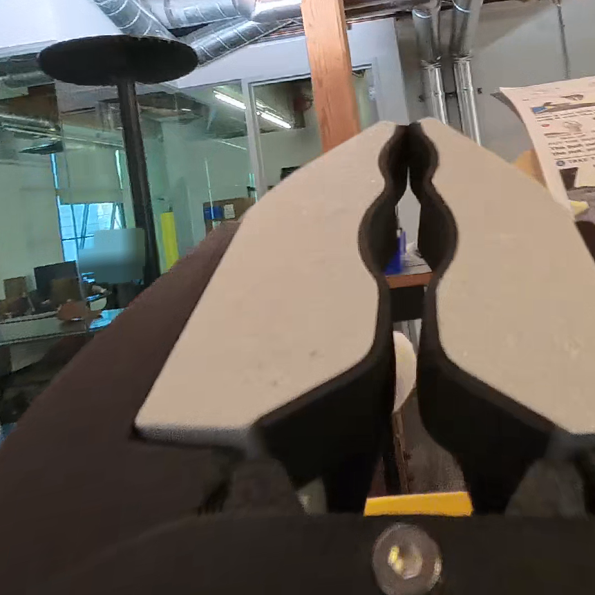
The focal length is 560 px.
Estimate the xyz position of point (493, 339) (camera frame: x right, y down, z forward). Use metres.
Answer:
(0.026, 0.005, 0.073)

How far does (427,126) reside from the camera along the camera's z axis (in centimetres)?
11.2

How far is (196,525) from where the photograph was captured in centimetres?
6.0

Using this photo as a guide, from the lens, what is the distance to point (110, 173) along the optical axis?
199.32 inches

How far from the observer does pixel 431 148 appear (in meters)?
0.11

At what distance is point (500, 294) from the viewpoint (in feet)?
0.26

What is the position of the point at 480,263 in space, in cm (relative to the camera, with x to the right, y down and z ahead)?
(2.8, -0.5, 8.3)

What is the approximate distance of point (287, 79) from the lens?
13.045ft

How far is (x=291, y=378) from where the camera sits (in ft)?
0.24

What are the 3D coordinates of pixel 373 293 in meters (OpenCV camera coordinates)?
(0.012, -0.001, 0.082)

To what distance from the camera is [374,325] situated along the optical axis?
0.08 meters

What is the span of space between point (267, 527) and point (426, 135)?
0.08 m

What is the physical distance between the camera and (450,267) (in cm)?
8.3
